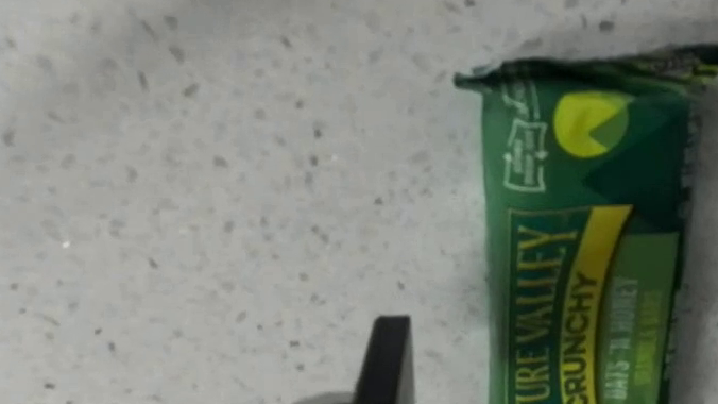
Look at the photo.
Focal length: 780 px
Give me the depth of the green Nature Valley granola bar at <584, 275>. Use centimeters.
15.5
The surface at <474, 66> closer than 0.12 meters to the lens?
nope
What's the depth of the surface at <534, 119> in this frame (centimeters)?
14.1
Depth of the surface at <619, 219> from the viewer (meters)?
0.150
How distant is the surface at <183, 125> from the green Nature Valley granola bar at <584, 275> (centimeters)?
8.7
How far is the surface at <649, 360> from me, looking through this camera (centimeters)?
16.4
